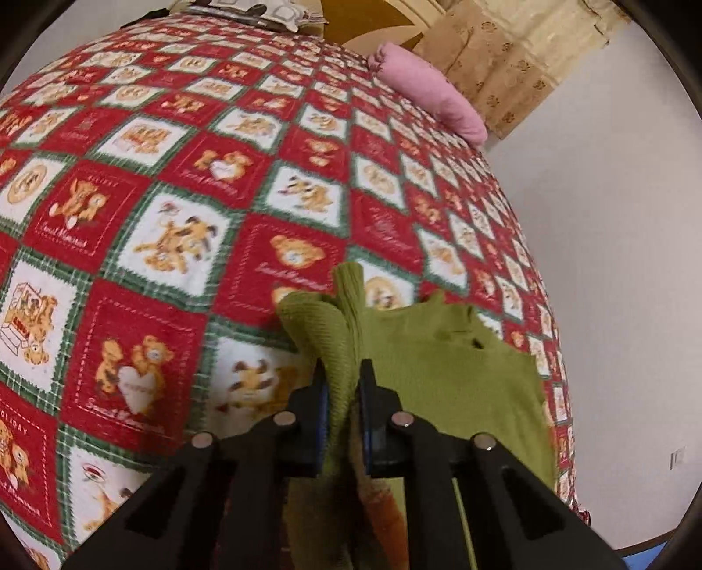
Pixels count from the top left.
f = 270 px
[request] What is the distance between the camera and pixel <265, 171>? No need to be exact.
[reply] 0.24 m
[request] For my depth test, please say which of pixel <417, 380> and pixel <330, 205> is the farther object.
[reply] pixel <330, 205>
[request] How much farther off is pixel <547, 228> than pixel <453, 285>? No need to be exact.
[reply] 1.03 m
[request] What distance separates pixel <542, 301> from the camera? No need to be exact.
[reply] 0.52 m
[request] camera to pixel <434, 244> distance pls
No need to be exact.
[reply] 0.32 m
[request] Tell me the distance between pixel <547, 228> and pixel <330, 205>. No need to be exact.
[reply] 1.77 m
